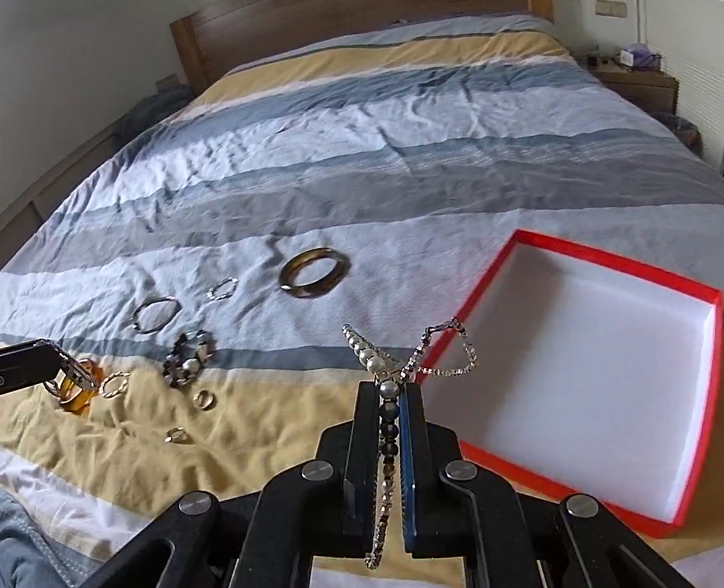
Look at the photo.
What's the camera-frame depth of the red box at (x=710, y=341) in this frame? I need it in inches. Roughly 8.7 in.
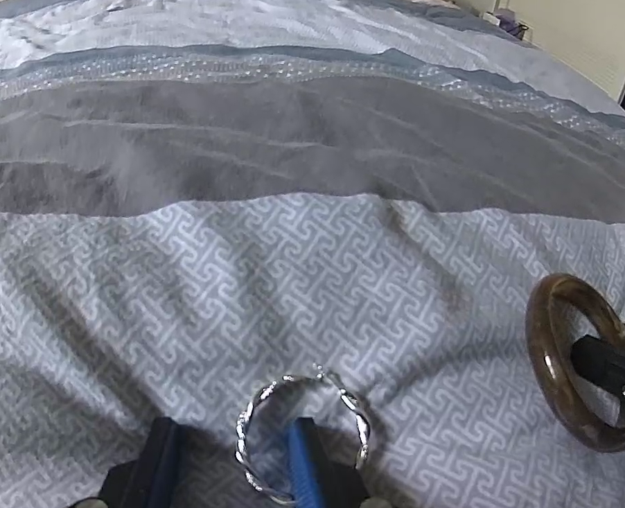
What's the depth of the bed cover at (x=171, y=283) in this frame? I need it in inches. Roughly 4.8 in.
